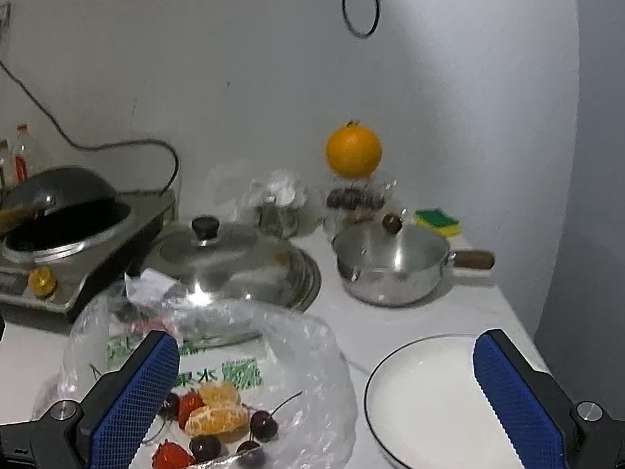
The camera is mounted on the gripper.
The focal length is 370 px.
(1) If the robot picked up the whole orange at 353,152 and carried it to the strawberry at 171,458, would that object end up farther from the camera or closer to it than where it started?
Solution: closer
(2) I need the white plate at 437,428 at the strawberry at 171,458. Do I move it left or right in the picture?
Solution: left
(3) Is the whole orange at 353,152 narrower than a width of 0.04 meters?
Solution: no
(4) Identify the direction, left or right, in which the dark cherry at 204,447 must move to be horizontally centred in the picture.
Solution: right
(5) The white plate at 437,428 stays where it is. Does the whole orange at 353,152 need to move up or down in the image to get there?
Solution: down
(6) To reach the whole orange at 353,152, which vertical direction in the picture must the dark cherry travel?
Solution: up
